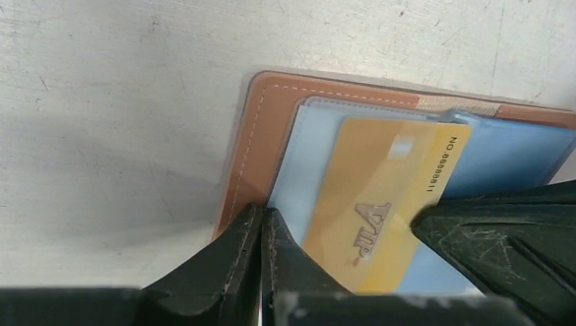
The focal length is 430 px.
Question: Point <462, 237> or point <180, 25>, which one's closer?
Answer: For point <180, 25> versus point <462, 237>, closer to the camera is point <180, 25>.

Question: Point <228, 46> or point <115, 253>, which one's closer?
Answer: For point <115, 253> versus point <228, 46>, closer to the camera is point <228, 46>.

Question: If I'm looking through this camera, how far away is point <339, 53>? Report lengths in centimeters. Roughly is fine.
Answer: Judging by eye, point <339, 53> is 13 cm from the camera.

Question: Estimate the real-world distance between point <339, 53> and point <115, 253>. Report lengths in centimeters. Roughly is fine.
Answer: The distance from point <339, 53> to point <115, 253> is 10 cm.

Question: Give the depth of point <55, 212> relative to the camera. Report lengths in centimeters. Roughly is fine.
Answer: Seen from the camera, point <55, 212> lies at a depth of 12 cm.

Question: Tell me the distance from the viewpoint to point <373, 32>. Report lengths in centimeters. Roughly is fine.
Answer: Point <373, 32> appears at a camera distance of 13 cm.

